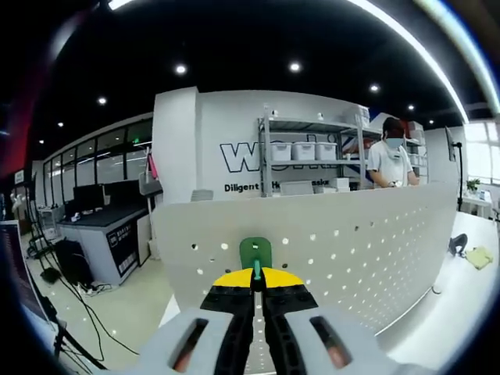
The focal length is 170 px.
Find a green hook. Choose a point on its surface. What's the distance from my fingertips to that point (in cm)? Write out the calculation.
Where the fingertips would meet: pixel (250, 255), depth ≈ 12.4 cm
Green hook: pixel (256, 254), depth ≈ 12.0 cm
Ahead = object depth - fingertip depth = 12.0 - 12.4 = -0.4 cm
Right of the fingertips ≈ 0.5 cm
Down from the fingertips ≈ -0.2 cm
Total distance = sqrt(ahead^2 + right^2 + down^2) = sqrt((-0.4)^2 + 0.5^2 + (-0.2)^2) = 0.7 cm
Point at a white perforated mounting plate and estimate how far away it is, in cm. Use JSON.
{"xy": [336, 242], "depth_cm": 14.0}
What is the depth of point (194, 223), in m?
0.126
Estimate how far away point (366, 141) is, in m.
2.680
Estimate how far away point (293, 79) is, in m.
2.404
